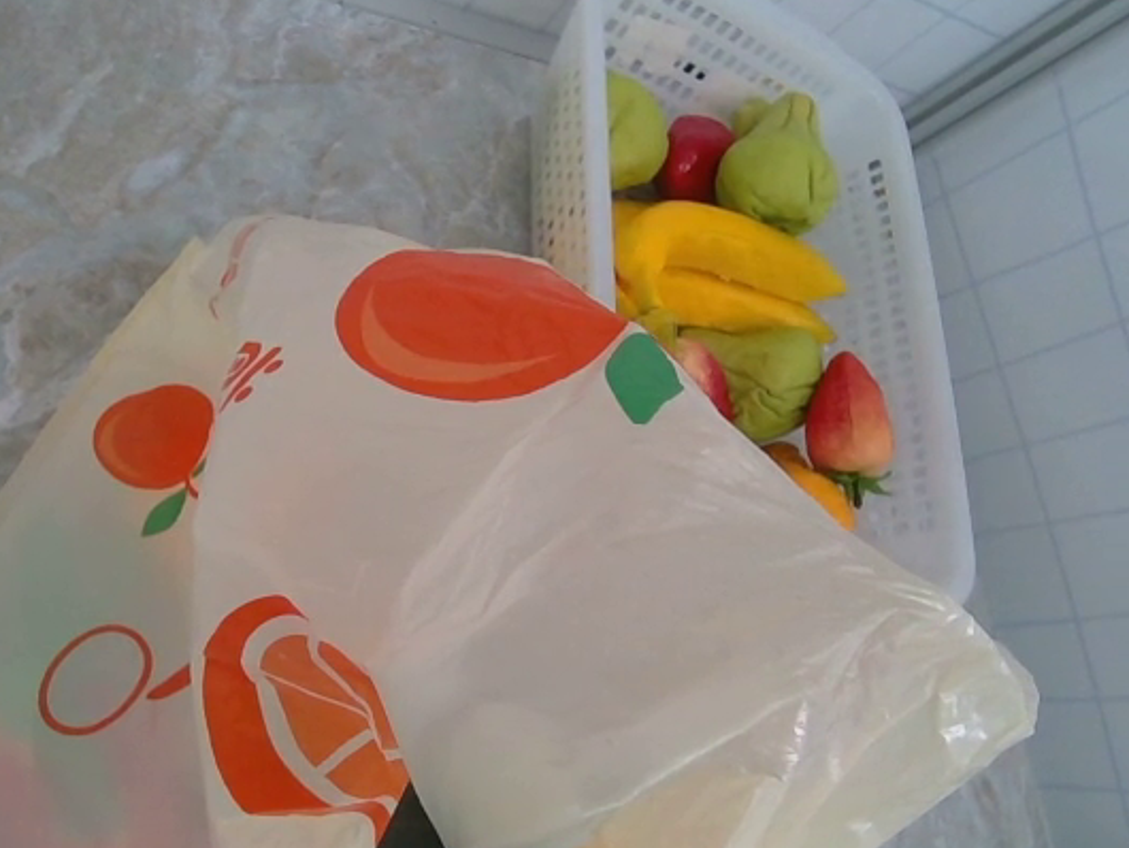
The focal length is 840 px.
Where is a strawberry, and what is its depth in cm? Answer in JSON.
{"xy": [848, 433], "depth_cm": 46.2}
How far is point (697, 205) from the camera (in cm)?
45.6
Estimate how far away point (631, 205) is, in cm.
46.1
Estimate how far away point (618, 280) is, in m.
0.424
